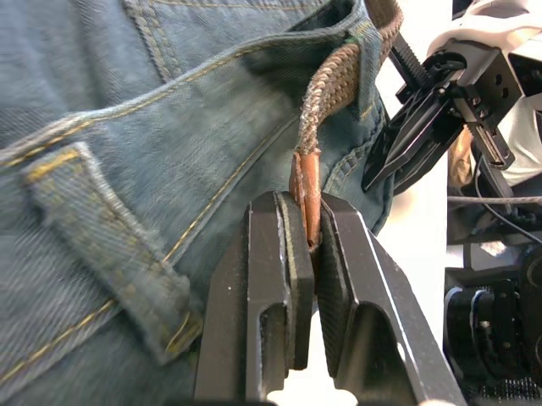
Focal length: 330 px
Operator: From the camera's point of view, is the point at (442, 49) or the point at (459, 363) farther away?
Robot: the point at (459, 363)
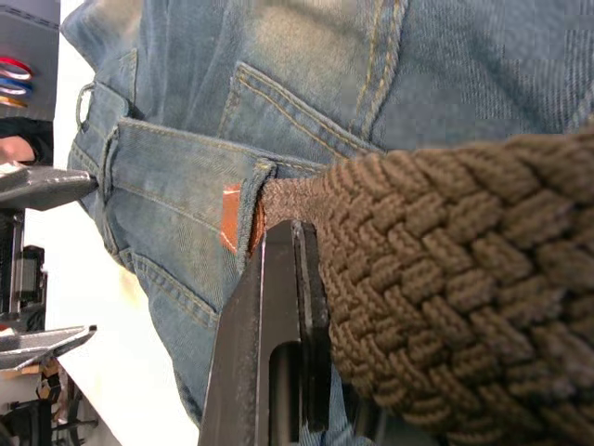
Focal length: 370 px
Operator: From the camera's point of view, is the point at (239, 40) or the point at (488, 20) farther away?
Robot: the point at (239, 40)
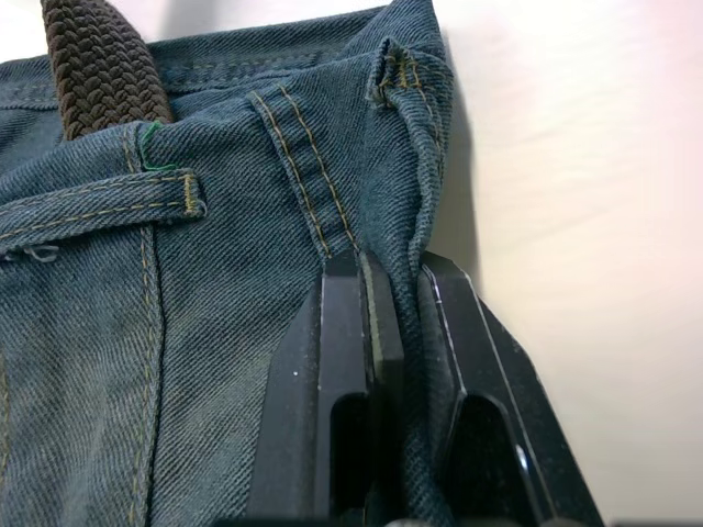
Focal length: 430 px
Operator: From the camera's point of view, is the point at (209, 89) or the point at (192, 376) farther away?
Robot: the point at (209, 89)
